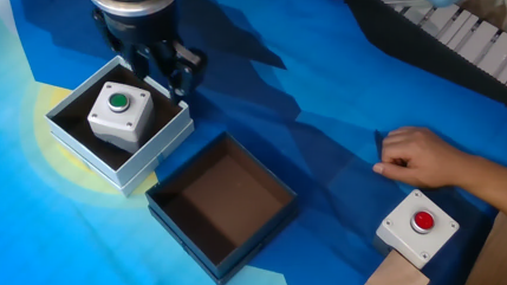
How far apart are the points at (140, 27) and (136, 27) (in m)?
0.003
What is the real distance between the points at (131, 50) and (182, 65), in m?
0.061
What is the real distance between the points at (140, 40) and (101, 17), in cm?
9.1
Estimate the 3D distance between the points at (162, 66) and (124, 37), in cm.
7.2
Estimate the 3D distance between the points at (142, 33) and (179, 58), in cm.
5.4
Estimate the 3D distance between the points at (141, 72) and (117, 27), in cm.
11.3
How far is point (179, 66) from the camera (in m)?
0.559
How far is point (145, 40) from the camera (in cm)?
52.1
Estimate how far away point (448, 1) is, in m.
0.881
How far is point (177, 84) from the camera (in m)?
0.582
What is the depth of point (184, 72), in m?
0.552
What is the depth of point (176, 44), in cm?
55.0
